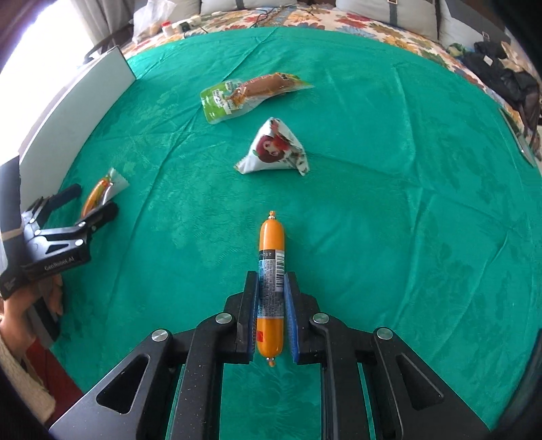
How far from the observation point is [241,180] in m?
0.169

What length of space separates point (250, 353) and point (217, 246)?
0.096 metres

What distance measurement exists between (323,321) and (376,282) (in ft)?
0.247

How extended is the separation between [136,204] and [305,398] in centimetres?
22.0

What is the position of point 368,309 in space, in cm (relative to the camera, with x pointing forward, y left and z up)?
(12.3, -6.9, -5.8)

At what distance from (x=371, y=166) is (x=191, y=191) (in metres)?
0.158

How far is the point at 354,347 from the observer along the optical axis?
0.066 meters

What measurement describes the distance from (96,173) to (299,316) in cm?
29.6

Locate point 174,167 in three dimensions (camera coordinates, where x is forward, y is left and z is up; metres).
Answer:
(0.184, 0.092, 0.056)

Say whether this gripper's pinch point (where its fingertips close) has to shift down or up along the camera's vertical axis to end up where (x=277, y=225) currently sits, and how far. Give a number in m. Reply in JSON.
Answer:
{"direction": "up", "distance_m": 0.036}

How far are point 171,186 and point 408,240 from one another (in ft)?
0.678

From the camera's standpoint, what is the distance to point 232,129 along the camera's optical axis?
192mm

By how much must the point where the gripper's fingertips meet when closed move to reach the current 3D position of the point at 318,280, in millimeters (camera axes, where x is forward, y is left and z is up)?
(6, -33, -2)

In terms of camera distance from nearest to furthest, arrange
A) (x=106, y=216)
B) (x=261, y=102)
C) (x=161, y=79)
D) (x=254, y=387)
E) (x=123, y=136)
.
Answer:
1. (x=254, y=387)
2. (x=106, y=216)
3. (x=261, y=102)
4. (x=123, y=136)
5. (x=161, y=79)

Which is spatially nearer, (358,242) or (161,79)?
(358,242)

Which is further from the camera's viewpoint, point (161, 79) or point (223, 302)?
point (161, 79)

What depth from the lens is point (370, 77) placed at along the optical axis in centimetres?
21.1

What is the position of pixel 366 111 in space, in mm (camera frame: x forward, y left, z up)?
(185, -107, 124)

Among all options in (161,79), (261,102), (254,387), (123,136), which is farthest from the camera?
(161,79)

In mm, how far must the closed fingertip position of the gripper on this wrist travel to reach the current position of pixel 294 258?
25

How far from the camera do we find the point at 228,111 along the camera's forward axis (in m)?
0.191

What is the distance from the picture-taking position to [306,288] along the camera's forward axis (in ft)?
0.442

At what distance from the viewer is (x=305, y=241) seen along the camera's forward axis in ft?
0.478

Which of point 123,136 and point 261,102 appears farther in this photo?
point 123,136

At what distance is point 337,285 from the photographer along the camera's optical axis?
13.3cm

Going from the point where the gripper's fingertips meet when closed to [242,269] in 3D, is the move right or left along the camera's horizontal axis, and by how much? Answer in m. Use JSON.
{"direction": "left", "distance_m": 0.019}

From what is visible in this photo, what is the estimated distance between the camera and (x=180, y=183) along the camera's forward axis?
17.6 centimetres
